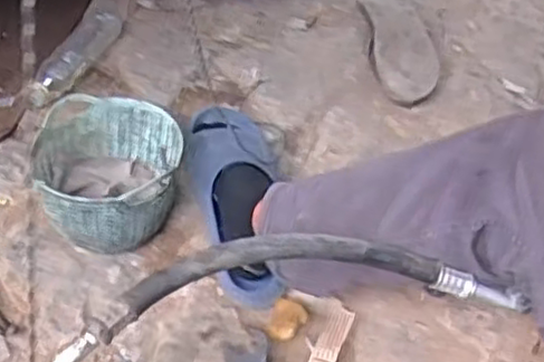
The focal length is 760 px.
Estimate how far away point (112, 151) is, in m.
0.92
